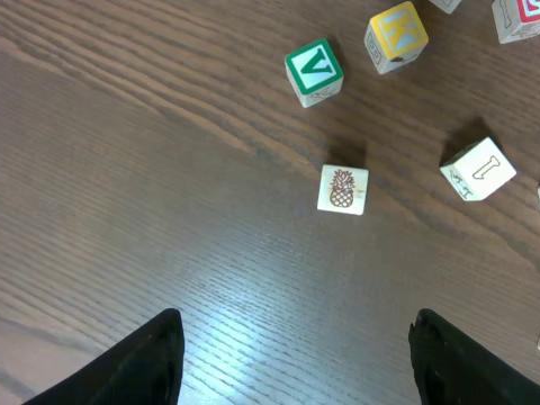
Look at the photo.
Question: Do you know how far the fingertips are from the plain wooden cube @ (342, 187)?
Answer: About 15.2 centimetres.

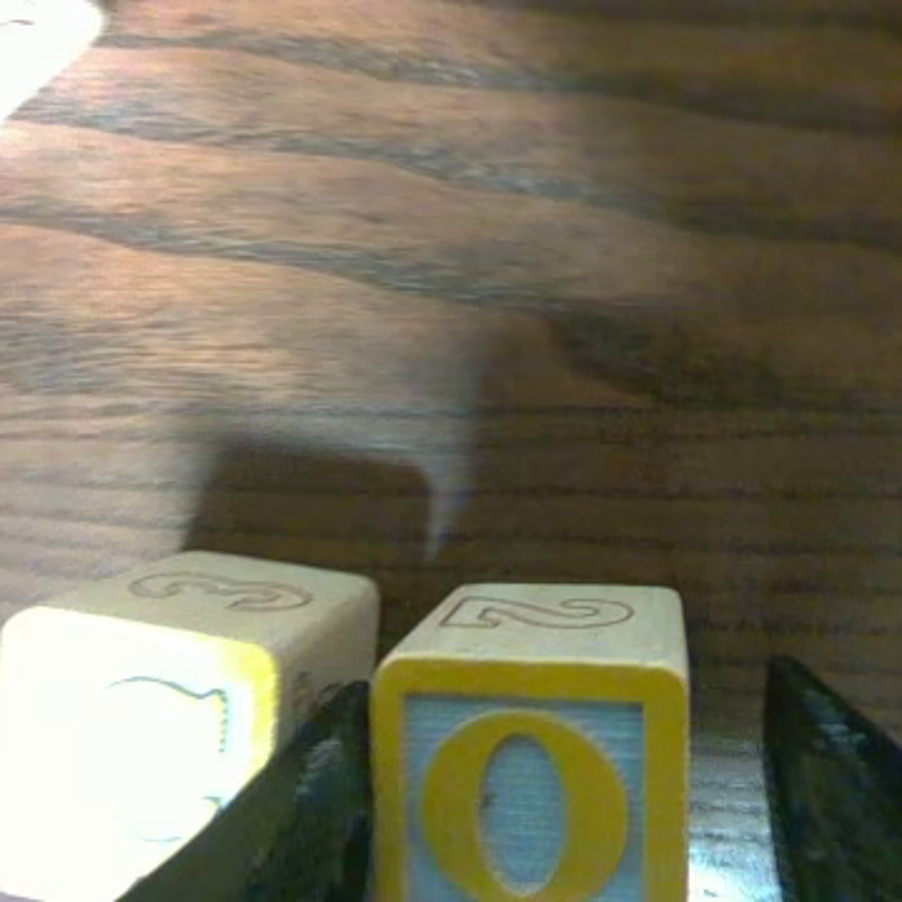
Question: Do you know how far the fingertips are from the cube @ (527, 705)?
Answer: About 2.3 centimetres.

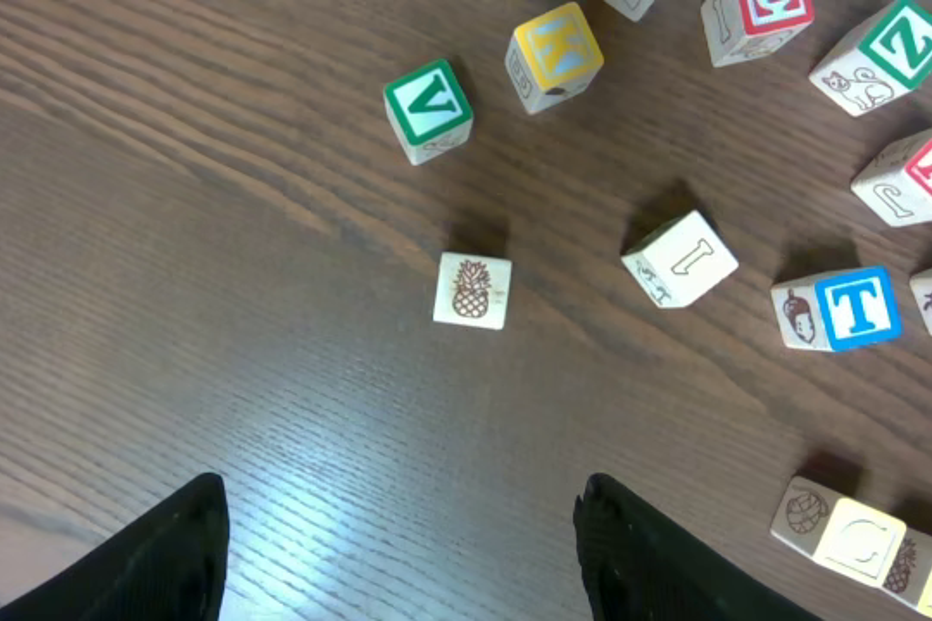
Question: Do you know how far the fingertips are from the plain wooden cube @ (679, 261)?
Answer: About 19.0 centimetres.

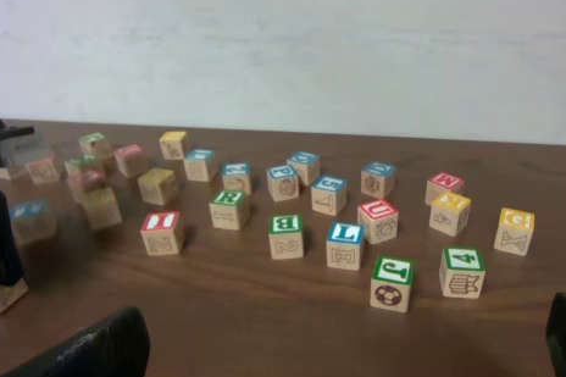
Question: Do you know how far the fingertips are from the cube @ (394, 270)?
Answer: About 22.7 centimetres.

